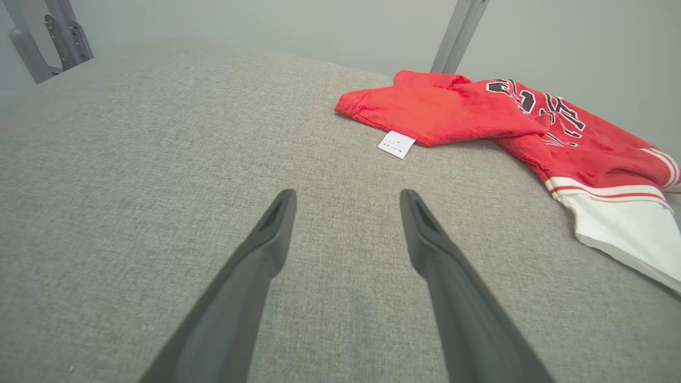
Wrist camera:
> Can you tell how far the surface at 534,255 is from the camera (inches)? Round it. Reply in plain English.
The depth of the surface at 534,255 is 7 in.
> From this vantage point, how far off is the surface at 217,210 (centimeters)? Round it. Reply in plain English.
In this image, the depth of the surface at 217,210 is roughly 17 cm.
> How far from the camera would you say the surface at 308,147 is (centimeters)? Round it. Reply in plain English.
The estimated depth of the surface at 308,147 from the camera is 22 cm.
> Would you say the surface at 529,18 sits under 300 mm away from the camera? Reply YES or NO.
NO
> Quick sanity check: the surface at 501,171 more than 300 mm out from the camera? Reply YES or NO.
NO
